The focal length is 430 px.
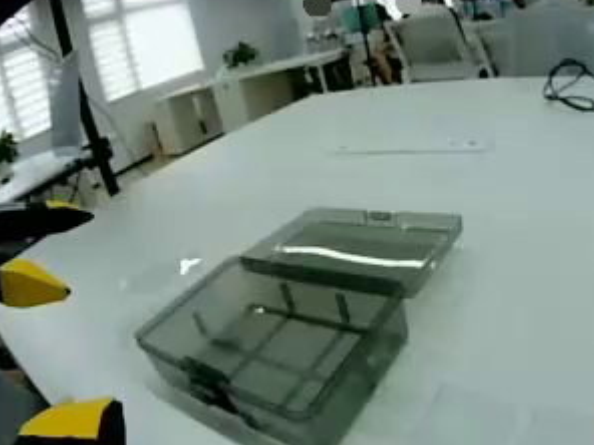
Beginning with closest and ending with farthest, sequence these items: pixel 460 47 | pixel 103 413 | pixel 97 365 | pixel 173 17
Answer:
pixel 103 413
pixel 97 365
pixel 460 47
pixel 173 17

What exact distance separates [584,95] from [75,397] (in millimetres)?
977

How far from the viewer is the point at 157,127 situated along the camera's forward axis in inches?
195.52

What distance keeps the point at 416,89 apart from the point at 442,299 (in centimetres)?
93.4

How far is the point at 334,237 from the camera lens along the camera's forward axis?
1.271ft

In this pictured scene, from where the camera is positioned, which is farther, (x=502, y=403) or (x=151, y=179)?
(x=151, y=179)

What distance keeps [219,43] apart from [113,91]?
1682 mm

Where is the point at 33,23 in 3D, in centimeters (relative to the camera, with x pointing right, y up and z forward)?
(-311.5, 219.7, 377.3)

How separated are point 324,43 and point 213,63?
1908 millimetres

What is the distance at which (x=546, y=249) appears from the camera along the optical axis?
0.316 meters

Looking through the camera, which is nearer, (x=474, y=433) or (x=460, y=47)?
(x=474, y=433)

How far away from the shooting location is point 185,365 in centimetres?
25.0

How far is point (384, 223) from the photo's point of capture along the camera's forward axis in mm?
386

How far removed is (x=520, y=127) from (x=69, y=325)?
2.335 ft

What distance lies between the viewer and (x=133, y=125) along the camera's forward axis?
4.822 m

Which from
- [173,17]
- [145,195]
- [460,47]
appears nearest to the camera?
[145,195]

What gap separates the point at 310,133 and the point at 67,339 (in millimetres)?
663

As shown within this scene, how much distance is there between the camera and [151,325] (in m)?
0.297

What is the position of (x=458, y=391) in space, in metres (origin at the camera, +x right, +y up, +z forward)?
(0.092, -0.101, 0.223)

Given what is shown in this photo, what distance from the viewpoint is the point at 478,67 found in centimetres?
189.6

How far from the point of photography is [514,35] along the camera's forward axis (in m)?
1.011

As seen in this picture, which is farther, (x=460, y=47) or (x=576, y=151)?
(x=460, y=47)

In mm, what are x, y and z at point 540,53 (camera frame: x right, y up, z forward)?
(668, 485, 981)
